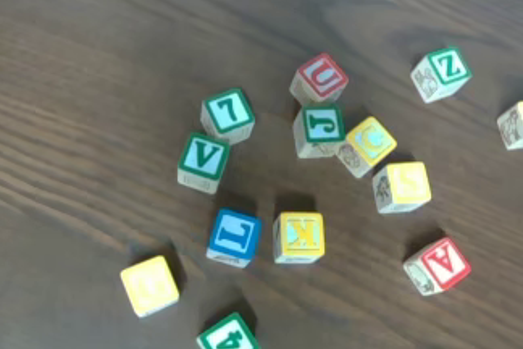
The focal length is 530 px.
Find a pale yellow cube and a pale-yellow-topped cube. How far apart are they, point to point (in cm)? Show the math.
Pale yellow cube: at (401, 188), depth ≈ 38.2 cm
Pale-yellow-topped cube: at (150, 285), depth ≈ 34.0 cm
Gap in the image plane ≈ 18.6 cm
Depth gap = 38.2 − 34.0 = 4.2 cm
Straight-line distance = √(gap in the image plane² + depth gap²) = √(18.6² + 4.2²) = 19.1 cm
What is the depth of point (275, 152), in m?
0.409
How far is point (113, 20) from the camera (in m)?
0.422
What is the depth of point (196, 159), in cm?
36.7
